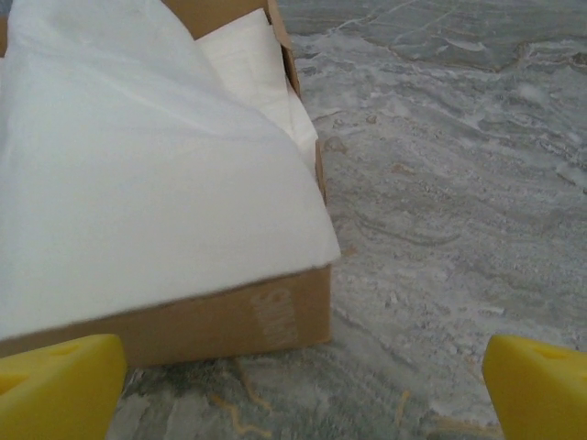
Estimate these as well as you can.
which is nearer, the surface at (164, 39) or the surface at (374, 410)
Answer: The surface at (374, 410)
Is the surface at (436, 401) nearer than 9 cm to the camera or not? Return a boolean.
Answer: False
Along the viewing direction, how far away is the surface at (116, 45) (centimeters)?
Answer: 14.4 cm
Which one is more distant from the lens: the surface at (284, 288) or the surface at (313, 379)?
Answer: The surface at (313, 379)
